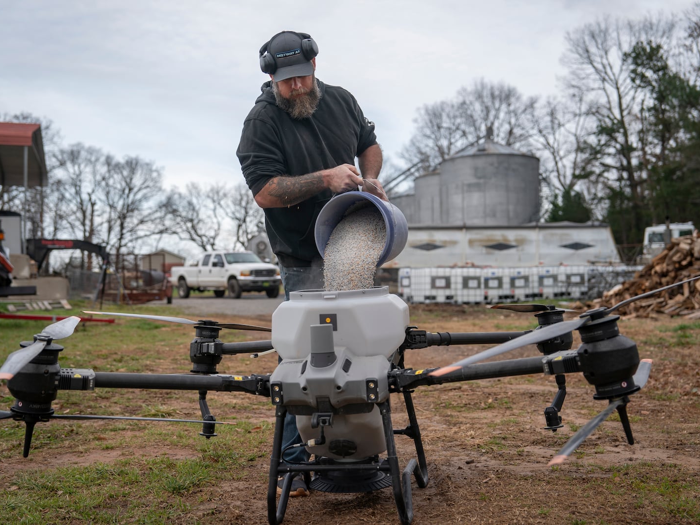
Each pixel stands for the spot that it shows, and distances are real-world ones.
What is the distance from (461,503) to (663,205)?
3138 cm

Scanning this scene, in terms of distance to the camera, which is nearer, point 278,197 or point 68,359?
point 278,197

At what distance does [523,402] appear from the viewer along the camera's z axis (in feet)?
17.2

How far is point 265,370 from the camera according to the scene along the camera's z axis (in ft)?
23.4

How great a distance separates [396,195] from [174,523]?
3294 centimetres

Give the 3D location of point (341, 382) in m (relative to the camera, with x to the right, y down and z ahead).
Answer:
(-0.03, 0.42, 2.19)

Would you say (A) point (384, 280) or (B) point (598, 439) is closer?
(B) point (598, 439)

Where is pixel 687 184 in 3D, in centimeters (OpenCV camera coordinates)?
(1528, -352, 2885)

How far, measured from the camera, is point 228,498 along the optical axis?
9.47 feet

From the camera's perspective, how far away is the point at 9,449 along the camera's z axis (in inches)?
148

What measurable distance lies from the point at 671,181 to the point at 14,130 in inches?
1090

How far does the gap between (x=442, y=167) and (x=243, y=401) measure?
2398 centimetres

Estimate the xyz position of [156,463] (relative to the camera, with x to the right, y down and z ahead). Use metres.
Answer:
(-1.07, 1.11, 3.44)

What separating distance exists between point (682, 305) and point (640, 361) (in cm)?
1094

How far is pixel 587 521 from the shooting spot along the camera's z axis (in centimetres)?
247

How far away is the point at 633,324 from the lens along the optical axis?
10.8 m

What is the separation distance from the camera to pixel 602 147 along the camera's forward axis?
33931mm

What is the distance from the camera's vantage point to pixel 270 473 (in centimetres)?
232

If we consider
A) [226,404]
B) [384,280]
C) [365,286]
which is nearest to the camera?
[365,286]

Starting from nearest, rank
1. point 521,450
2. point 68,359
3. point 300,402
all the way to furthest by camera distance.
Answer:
1. point 300,402
2. point 521,450
3. point 68,359

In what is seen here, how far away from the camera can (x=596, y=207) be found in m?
35.8

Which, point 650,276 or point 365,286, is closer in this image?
point 365,286

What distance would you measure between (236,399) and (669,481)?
12.0ft
